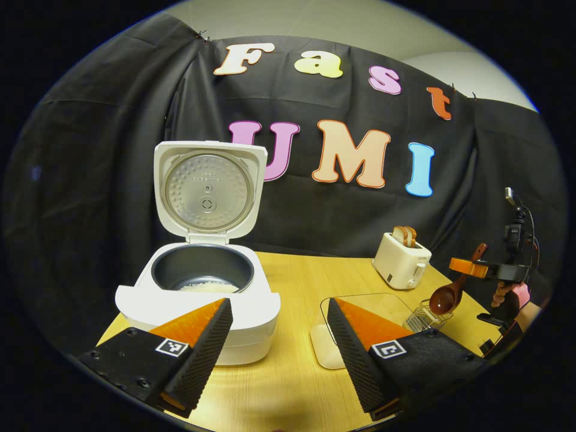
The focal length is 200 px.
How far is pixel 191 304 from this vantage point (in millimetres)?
188

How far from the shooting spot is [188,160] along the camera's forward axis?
12.84 inches

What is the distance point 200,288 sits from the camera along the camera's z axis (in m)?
0.37

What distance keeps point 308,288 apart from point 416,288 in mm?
406

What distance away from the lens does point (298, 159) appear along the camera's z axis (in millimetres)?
749

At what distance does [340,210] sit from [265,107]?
1.956ft

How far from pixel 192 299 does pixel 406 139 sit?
3.089 ft

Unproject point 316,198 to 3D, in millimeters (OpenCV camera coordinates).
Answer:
(118, -80, 782)

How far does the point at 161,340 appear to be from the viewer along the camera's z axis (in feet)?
0.19

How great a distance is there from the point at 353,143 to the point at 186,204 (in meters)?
0.67

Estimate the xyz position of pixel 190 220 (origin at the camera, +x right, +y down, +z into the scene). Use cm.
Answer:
(-21.8, 1.1, 39.1)

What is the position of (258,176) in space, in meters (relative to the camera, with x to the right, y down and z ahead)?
(-0.060, -0.092, 0.385)

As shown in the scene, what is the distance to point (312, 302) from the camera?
472mm

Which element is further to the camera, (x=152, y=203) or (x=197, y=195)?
(x=152, y=203)

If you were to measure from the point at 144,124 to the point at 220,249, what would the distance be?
65.7 cm

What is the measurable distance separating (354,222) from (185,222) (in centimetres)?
65.1

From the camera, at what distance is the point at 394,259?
566 mm

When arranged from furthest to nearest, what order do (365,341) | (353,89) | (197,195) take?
(353,89) > (197,195) > (365,341)

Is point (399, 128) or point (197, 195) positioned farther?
point (399, 128)

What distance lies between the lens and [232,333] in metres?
0.17

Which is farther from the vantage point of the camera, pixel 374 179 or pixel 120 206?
pixel 374 179

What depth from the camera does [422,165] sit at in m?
0.67

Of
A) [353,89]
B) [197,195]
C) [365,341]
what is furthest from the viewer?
[353,89]
